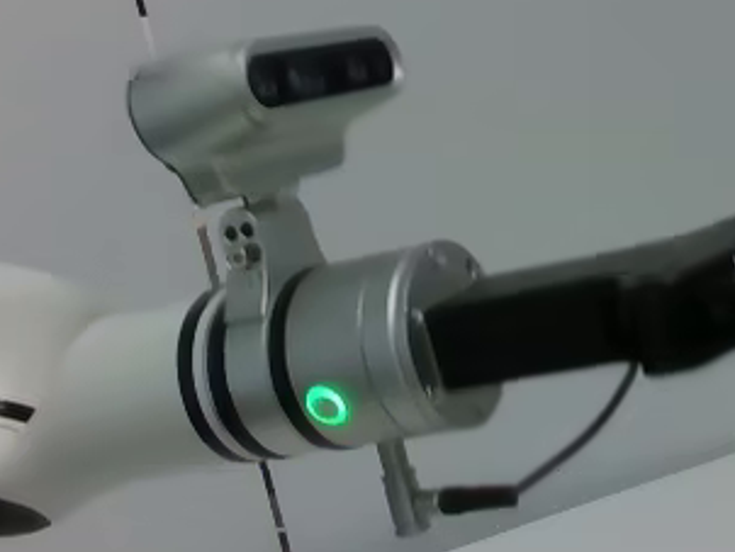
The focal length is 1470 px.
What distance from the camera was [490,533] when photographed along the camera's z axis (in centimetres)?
85.8

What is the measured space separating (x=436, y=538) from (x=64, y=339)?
1.339 feet

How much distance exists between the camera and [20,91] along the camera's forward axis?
31.86 inches

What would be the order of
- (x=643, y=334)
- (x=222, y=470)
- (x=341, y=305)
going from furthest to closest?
(x=222, y=470)
(x=341, y=305)
(x=643, y=334)

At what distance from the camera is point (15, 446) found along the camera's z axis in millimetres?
492

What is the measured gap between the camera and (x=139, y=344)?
48.4 centimetres

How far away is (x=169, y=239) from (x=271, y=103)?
1.337 feet

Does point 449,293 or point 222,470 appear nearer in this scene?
point 449,293

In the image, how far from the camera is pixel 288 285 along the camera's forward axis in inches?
18.18

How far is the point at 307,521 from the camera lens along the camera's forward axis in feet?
2.808

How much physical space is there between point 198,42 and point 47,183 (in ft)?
0.363

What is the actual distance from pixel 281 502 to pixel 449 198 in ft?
0.645

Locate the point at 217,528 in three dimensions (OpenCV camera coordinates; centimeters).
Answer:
(-8.2, 14.0, 84.5)

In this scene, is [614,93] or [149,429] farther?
[614,93]

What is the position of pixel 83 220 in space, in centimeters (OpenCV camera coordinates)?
(-15.2, -3.1, 82.1)

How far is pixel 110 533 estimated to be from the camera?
0.835 m

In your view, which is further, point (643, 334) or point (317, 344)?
point (317, 344)

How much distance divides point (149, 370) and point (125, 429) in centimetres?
2.1

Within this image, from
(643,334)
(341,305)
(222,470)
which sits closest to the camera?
(643,334)

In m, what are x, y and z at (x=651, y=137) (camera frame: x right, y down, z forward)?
(0.168, -0.082, 0.864)

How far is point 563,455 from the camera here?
0.869m

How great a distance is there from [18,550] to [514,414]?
280 millimetres

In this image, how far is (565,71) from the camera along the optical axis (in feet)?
2.798
